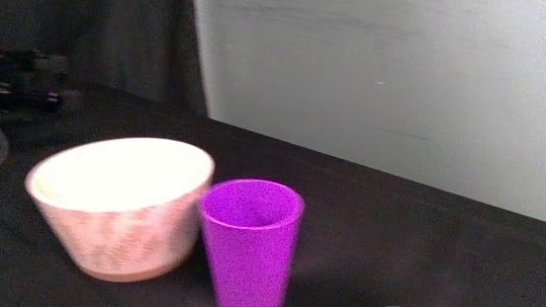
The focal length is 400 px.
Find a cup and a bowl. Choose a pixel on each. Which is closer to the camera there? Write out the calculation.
Cup: pixel (252, 217), depth: about 29.1 cm
Bowl: pixel (117, 200), depth: about 36.3 cm
Depths: 29.1 < 36.3
Closer: cup
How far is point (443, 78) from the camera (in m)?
0.698
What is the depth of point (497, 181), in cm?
70.0
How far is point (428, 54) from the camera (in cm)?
70.0
